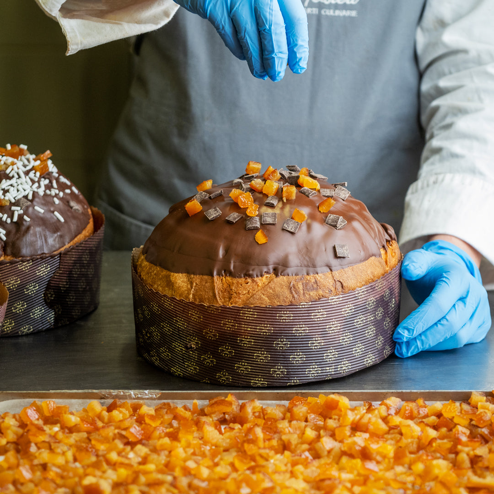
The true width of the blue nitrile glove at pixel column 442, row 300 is 9.5 centimeters.
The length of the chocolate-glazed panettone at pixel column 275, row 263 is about 20.2 centimeters.
